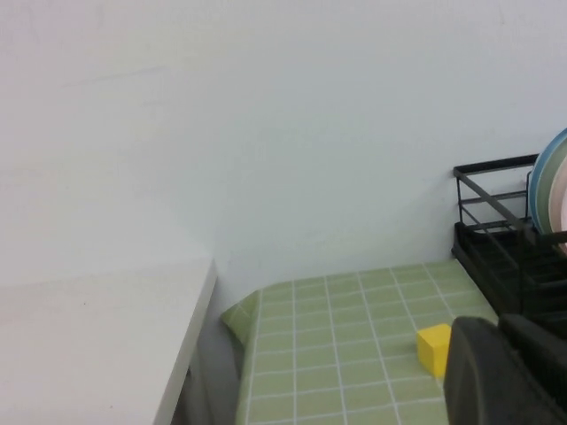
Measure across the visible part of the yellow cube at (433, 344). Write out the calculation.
Actual span ≈ 5.3 cm
Edges: (433, 326), (433, 376)
Span in the image = 376 − 326 = 50 px
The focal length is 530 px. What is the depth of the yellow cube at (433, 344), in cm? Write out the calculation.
Distance from the camera = focal length × actual span / span in the image = 530 × 5.3 / 50 = 56.2 cm
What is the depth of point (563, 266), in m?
0.700
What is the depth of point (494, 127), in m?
0.771
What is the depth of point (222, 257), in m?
0.865
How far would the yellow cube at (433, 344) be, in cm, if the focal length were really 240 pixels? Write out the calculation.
Distance from the camera = focal length × actual span / span in the image = 240 × 5.3 / 50 = 25.4 cm
